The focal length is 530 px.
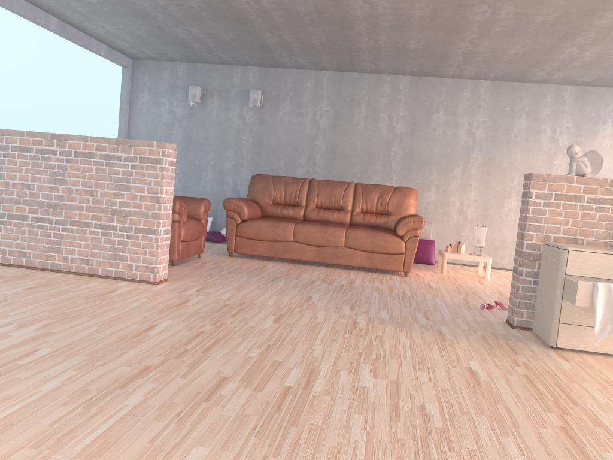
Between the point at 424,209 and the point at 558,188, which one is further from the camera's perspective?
the point at 424,209

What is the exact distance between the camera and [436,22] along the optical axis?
16.2 feet

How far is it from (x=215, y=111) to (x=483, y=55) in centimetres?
369

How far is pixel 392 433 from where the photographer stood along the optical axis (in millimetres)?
1805

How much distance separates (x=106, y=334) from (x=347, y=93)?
215 inches

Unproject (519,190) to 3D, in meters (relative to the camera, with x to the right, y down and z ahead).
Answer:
(2.82, -0.52, 7.01)

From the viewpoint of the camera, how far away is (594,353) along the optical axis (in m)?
3.13

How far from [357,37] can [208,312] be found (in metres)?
3.67

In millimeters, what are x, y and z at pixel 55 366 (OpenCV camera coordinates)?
(-1011, 548, 2138)

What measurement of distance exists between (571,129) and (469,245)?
198cm

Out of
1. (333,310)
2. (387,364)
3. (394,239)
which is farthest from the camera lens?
(394,239)

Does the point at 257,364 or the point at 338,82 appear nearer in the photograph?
the point at 257,364

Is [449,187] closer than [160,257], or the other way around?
[160,257]

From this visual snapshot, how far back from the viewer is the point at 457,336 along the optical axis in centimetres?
323

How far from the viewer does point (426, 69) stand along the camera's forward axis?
6.73 m

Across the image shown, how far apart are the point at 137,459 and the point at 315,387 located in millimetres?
846

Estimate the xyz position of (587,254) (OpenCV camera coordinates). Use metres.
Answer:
(1.63, 0.14, 3.07)

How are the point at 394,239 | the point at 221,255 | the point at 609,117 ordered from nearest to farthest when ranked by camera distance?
the point at 394,239 < the point at 221,255 < the point at 609,117

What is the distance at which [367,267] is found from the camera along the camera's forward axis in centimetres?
564

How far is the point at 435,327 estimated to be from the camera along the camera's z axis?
342cm

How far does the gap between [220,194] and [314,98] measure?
6.25ft

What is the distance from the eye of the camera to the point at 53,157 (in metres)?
4.04

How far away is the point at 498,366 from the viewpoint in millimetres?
2691
